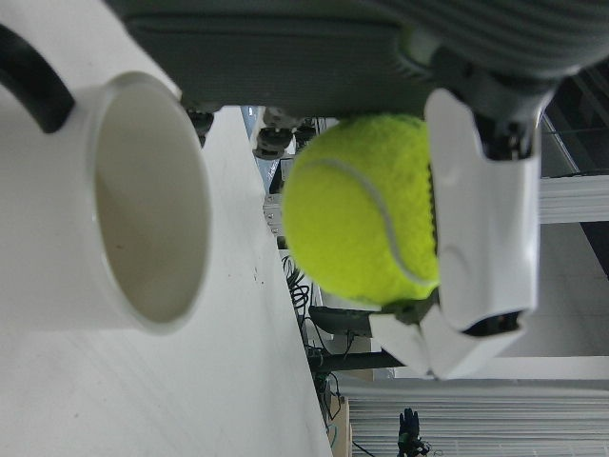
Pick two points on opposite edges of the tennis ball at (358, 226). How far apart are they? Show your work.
Real span ≈ 4.9 cm
Endpoints: (350, 118), (364, 304)
Span in the image = √((364 - 350)² + (304 - 118)²) = 187 px
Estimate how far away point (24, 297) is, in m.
0.15
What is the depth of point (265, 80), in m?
0.09
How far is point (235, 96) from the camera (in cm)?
9.8
